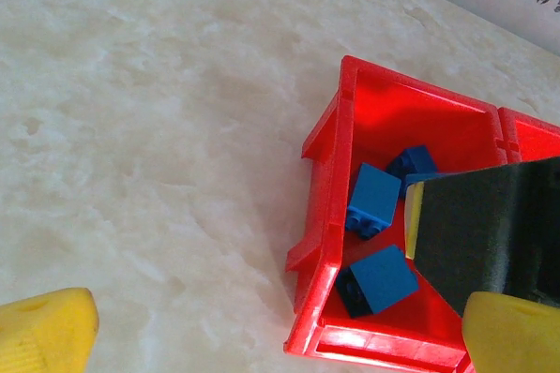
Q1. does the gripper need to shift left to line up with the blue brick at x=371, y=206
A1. No

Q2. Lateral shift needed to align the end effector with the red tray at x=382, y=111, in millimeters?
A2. Right: 75 millimeters

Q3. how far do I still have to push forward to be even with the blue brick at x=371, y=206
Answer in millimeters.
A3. 146 millimeters

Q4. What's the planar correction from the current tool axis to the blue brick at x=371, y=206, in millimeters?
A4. Right: 62 millimeters, down: 57 millimeters

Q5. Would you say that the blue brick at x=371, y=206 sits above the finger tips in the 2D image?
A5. Yes

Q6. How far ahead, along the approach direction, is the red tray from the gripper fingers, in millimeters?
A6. 194 millimeters

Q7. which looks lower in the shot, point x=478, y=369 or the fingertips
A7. Point x=478, y=369

